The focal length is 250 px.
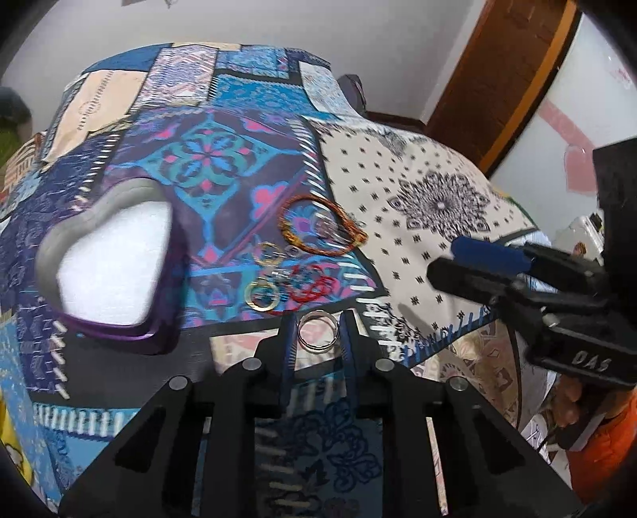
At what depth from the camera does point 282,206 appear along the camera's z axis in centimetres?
18.2

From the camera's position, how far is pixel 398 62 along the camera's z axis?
4.178 ft

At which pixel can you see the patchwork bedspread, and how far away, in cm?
[418,207], 22.4 cm

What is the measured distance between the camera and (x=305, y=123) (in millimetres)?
237

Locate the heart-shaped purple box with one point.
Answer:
[108,271]

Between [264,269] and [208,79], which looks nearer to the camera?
[264,269]

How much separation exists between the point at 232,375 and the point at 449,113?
218.7cm

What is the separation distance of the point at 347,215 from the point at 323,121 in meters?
0.139

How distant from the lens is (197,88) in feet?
1.243

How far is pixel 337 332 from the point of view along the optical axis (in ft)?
0.437

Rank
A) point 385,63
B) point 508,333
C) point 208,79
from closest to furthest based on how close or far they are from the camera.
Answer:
point 508,333, point 208,79, point 385,63

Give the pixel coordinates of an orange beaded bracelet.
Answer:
(319,231)

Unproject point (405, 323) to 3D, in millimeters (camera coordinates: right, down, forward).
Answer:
(56, 43, 149)

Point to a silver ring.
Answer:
(317, 332)

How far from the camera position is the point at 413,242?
19.4cm

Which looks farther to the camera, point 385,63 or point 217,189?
point 385,63

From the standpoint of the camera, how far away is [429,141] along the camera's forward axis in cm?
28.7

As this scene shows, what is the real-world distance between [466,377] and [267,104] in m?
0.519

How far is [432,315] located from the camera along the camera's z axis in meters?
0.166

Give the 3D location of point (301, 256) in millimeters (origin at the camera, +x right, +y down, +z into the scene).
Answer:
(-13, -1, 165)

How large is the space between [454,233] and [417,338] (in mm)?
103
